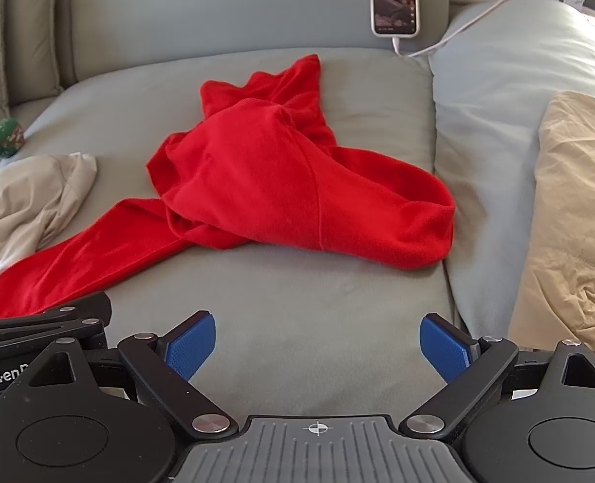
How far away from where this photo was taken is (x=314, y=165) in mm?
301

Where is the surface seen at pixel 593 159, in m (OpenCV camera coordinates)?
(0.251, -0.070, 0.227)

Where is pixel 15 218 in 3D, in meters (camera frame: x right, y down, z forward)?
(-0.347, -0.027, 0.346)

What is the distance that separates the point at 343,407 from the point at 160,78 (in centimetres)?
62.7

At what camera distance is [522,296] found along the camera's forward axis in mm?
216

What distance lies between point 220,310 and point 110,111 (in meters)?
0.475

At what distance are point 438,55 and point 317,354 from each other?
0.503 meters

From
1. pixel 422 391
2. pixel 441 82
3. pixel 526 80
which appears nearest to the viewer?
pixel 422 391

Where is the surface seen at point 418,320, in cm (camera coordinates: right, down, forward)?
(9.4, 6.2, 26.8)

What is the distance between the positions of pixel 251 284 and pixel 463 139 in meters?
0.274

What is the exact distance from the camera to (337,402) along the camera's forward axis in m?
0.235

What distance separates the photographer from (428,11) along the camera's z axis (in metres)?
0.506

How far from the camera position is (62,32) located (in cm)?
67.6

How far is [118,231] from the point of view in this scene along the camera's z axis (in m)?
0.352

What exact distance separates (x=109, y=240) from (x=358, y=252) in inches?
9.89

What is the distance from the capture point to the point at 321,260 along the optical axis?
30.4 cm

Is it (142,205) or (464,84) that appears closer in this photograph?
(142,205)

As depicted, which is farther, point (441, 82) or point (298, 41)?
point (298, 41)

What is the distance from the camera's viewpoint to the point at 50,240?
14.31 inches

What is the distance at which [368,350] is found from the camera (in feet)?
0.840

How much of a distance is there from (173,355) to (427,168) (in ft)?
1.213

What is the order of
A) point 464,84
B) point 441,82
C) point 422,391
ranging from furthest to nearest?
1. point 441,82
2. point 464,84
3. point 422,391

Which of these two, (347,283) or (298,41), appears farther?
(298,41)
